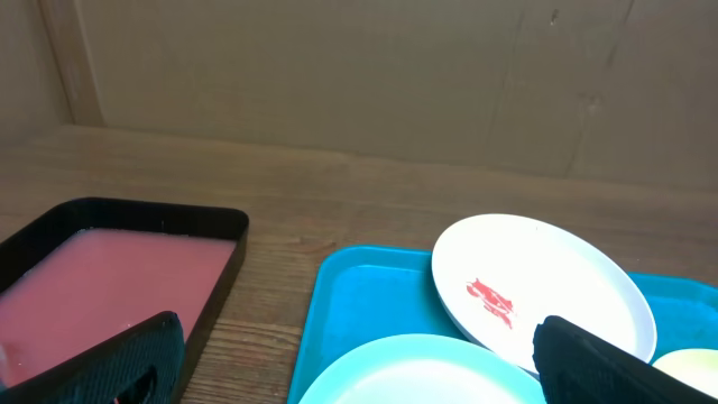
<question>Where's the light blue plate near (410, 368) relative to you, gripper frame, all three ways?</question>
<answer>3.7 centimetres right / 15.4 centimetres down / 11.5 centimetres forward</answer>
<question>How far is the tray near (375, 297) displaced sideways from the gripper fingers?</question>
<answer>1.4 centimetres right</answer>
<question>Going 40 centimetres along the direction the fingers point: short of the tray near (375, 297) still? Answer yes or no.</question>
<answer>no</answer>
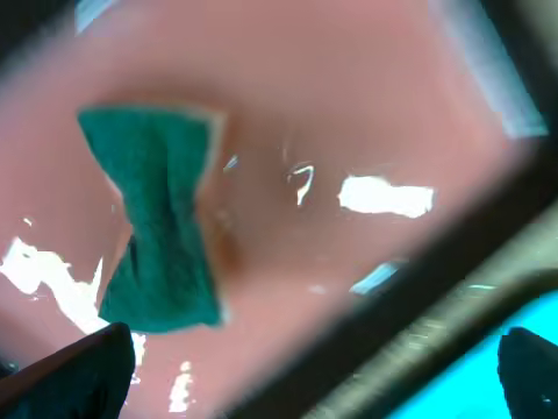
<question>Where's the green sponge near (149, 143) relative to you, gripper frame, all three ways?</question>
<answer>6.1 centimetres left / 3.4 centimetres up / 6.4 centimetres forward</answer>
